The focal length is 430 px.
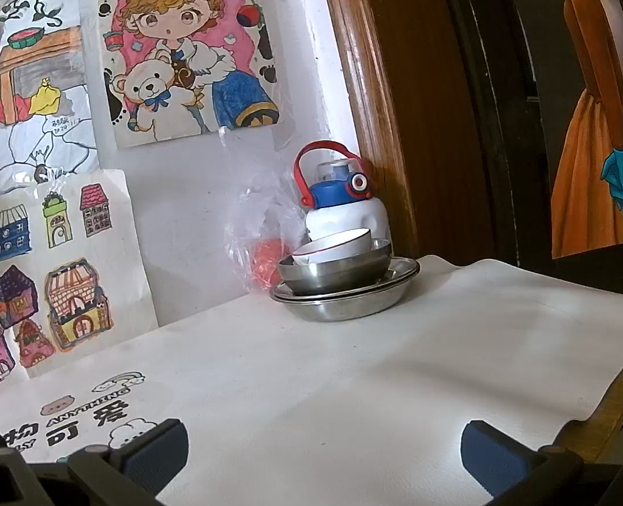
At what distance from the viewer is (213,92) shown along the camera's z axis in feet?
1.901

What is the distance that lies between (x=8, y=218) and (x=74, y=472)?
19.30 inches

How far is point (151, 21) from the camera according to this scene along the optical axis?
51.7cm

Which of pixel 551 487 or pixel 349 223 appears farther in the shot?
pixel 349 223

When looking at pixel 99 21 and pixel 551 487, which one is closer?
pixel 551 487

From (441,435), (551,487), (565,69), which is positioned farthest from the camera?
(565,69)

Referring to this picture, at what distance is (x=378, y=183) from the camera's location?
24.97 inches

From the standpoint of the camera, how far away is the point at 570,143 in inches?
28.74

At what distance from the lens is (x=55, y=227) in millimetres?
463

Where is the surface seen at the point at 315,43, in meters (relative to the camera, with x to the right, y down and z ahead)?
(0.004, -0.358, 0.664)

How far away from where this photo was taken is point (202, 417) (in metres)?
0.284

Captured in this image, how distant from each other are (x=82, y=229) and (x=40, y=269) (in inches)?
2.92

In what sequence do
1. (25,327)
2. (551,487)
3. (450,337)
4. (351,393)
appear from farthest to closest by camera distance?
(25,327) > (450,337) > (351,393) > (551,487)

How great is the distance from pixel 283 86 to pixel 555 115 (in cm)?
52.2

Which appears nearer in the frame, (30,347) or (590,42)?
(30,347)

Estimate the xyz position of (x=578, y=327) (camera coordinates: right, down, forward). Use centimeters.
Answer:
(21.4, 5.3, 29.1)

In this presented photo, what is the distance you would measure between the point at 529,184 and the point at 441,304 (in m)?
0.462

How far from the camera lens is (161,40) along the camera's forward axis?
53.0cm

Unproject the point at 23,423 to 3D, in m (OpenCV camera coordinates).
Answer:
(-0.276, 0.149, 0.314)

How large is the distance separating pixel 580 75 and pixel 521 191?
1.050 ft

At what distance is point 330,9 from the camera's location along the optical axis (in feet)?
1.981

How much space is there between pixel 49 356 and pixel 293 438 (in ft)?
1.267

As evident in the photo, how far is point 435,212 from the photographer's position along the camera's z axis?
0.636 m
